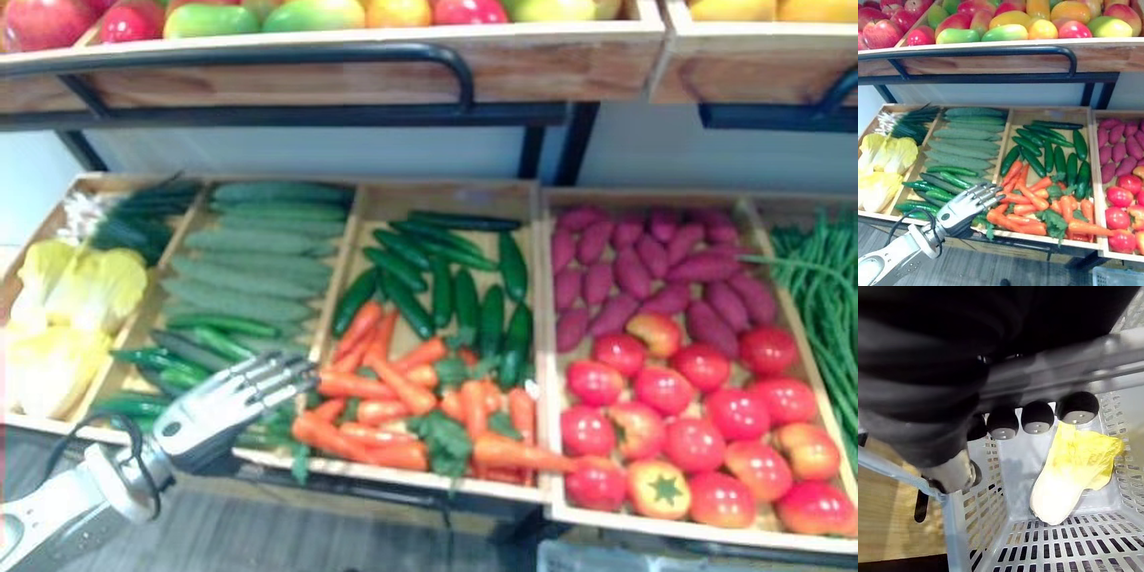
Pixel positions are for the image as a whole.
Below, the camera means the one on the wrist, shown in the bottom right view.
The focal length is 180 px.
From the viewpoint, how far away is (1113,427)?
0.289 m

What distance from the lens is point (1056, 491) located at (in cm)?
29.7

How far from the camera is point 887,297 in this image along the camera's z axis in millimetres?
35

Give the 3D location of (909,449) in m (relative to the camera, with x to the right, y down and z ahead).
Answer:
(-0.032, 0.007, 0.062)

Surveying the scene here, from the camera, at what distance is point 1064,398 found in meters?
0.092

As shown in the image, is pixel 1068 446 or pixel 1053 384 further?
pixel 1068 446

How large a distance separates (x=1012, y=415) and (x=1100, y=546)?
238mm

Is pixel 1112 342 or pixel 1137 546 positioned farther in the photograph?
pixel 1137 546

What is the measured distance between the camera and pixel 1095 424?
1.044ft

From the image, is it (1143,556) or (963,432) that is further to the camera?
(1143,556)

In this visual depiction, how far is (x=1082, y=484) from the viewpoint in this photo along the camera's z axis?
0.942 ft

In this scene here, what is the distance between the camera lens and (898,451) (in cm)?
6.6

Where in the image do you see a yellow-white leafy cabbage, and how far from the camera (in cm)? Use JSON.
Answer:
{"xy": [1070, 470], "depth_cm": 29.1}

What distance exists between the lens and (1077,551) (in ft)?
0.741

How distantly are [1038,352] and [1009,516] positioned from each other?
13.02 inches

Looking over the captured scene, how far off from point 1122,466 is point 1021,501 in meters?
0.181

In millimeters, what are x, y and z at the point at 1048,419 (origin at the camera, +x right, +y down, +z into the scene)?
(25, -5, 95)

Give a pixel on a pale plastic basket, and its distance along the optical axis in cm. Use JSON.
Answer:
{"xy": [987, 537], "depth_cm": 24.6}

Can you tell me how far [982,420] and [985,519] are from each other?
0.196 m
